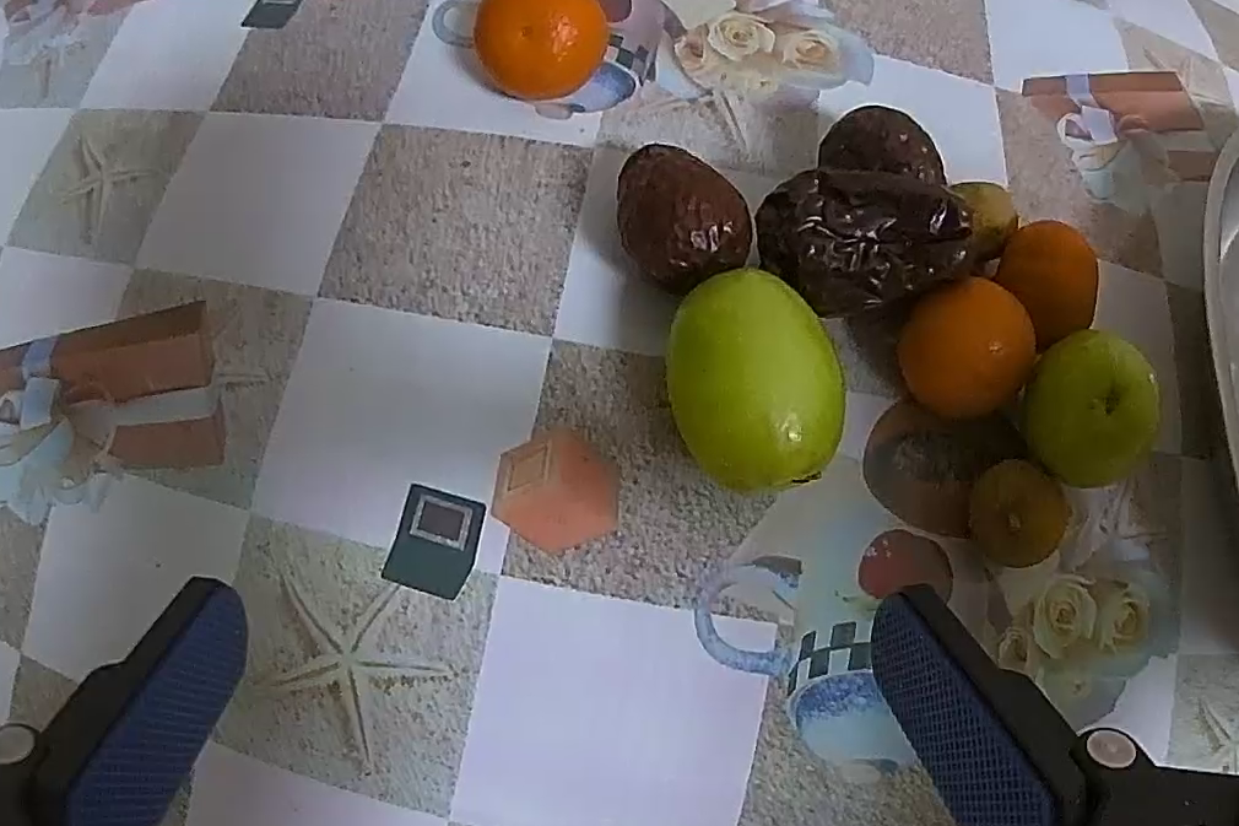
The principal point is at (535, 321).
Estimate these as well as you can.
Q1. Where would the tangerine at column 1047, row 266 be in the camera's coordinate system (x right, y down, z forward)? Give x, y, z in mm.
A1. 128, -25, 164

Q2. How is the round green apple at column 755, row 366 positioned relative to the camera? Give its x, y, z in mm, where the axes are x right, y down, z forward.
A2. 42, 1, 152

